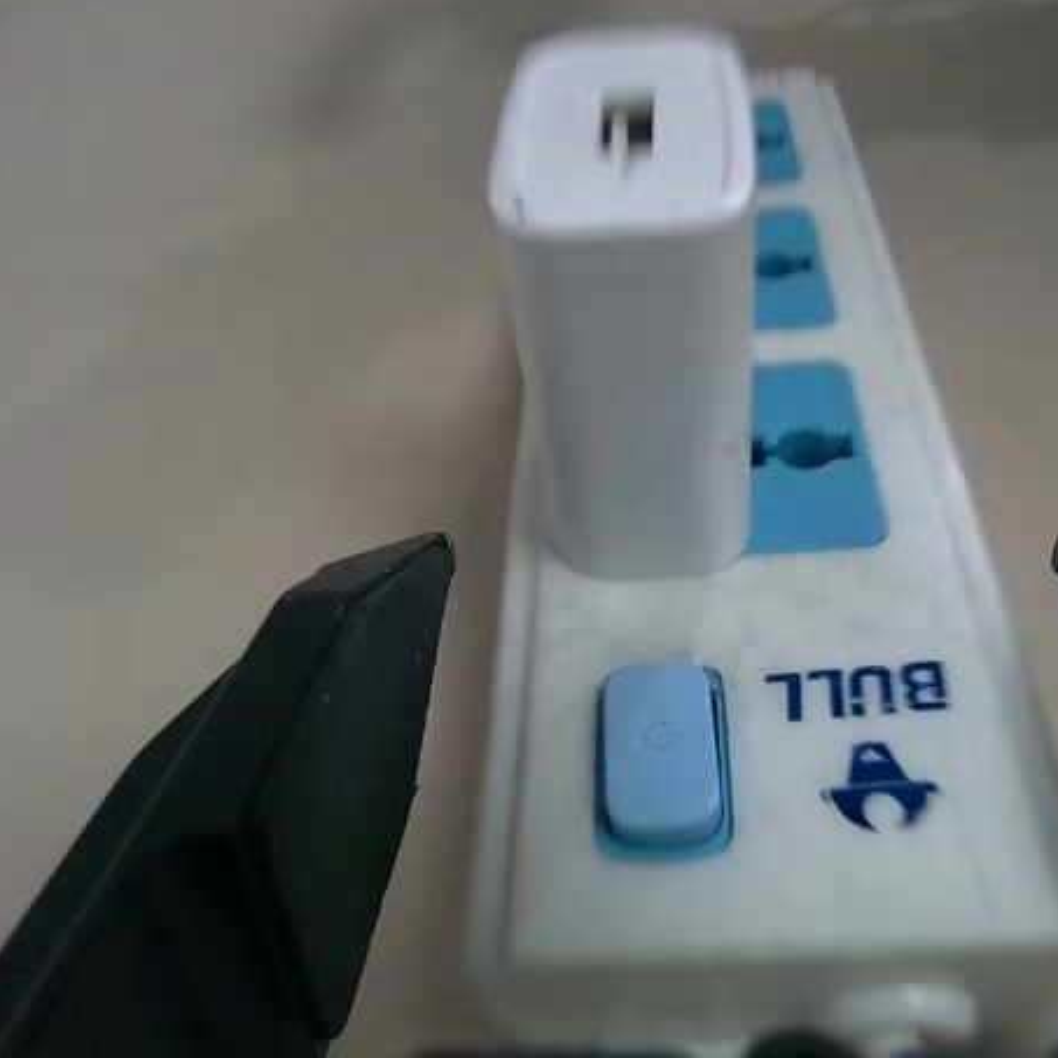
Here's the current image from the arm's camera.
Q1. Grasp planning: width of the blue switch at (659,743) in inches?
A1. 0.5 inches.

Q2. Can you tell how far the blue switch at (659,743) is from the camera in inches?
A2. 3.5 inches.

Q3. dist the blue switch at (659,743) to the charger at (620,311) in inches?
A3. 1.6 inches.

Q4. Check the length of the blue switch at (659,743). (Unit: inches)
A4. 0.7 inches.

